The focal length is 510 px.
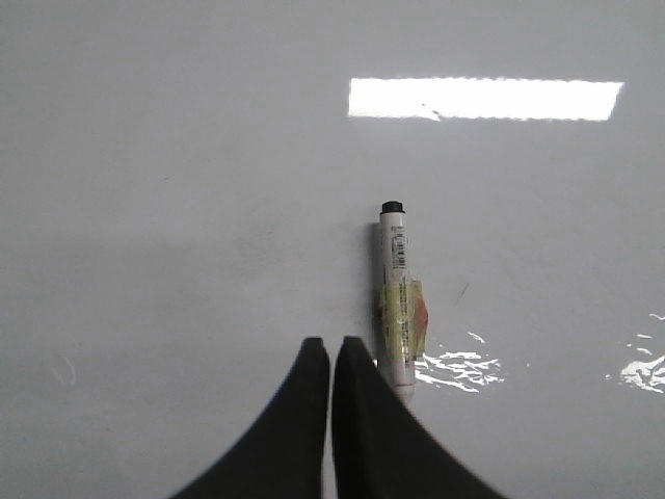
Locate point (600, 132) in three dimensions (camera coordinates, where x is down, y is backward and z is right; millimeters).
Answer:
(-65, -350, 180)

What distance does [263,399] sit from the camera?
304 mm

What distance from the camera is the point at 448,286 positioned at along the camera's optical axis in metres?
0.32

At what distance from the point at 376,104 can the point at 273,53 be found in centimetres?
7.6

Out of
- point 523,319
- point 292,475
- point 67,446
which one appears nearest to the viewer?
point 292,475

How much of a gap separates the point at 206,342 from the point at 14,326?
0.11 metres

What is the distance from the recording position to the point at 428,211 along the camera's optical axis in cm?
33.1

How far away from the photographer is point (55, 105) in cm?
32.0

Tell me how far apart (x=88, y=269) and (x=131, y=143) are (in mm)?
81

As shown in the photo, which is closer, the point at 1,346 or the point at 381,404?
the point at 381,404

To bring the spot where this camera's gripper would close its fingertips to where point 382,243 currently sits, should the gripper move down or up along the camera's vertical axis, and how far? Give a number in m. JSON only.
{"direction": "up", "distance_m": 0.024}

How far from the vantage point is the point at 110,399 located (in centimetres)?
29.6

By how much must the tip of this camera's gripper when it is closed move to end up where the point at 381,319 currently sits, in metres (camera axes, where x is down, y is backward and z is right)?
(0.021, -0.189, 0.029)

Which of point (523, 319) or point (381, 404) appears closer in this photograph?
point (381, 404)

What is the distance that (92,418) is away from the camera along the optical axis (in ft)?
0.96

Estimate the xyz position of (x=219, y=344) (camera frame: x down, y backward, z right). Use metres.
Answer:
(0.069, -0.306, -0.068)

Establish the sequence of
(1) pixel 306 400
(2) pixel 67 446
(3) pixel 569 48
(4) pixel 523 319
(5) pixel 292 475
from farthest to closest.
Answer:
(3) pixel 569 48, (4) pixel 523 319, (2) pixel 67 446, (1) pixel 306 400, (5) pixel 292 475

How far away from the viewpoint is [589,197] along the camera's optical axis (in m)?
0.34

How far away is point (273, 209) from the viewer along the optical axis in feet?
1.06

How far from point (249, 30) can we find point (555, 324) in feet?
0.90

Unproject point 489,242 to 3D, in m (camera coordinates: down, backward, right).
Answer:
(0.009, -0.331, 0.101)

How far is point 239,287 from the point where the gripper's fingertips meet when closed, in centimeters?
20.5

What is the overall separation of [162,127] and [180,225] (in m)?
0.06

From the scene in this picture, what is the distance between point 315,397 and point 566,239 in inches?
11.57

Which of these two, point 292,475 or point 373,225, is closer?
point 292,475

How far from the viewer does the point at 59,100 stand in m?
0.32

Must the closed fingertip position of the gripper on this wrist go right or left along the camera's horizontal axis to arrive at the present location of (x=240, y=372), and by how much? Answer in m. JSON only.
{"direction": "left", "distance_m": 0.055}
